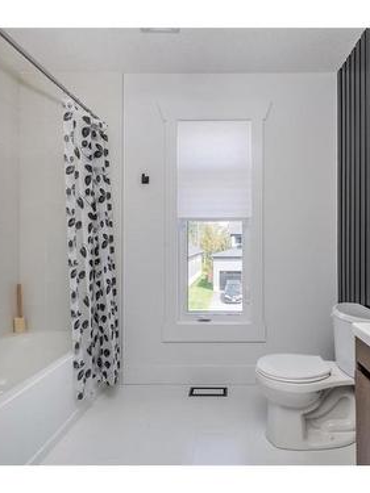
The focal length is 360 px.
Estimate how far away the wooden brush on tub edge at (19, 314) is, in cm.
248.8
